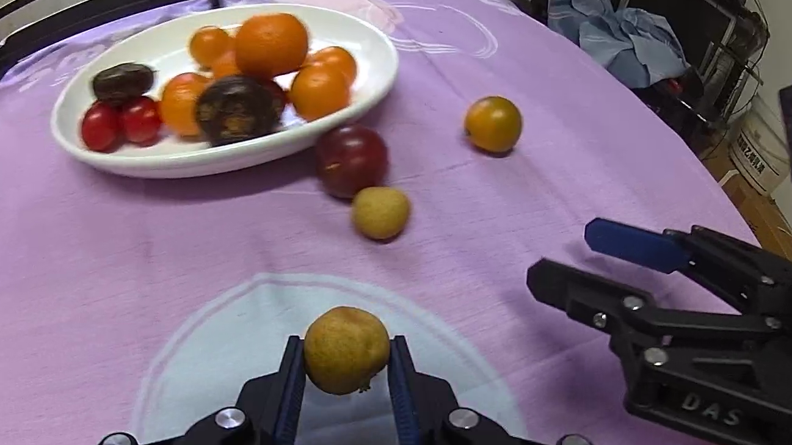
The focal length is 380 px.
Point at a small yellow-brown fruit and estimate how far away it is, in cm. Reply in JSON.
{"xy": [346, 350], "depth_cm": 10.7}
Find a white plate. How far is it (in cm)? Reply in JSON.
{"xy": [387, 56], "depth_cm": 24.0}
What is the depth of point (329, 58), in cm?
21.8
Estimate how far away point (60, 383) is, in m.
0.13
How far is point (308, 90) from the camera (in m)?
0.19
